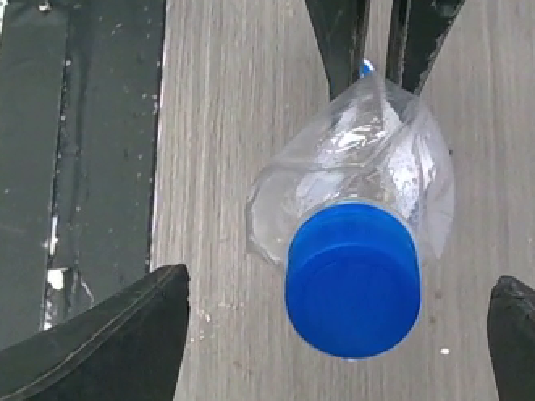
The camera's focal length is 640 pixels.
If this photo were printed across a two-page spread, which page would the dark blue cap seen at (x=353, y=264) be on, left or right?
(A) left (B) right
(B) right
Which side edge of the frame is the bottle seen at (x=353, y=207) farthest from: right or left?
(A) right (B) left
(B) left
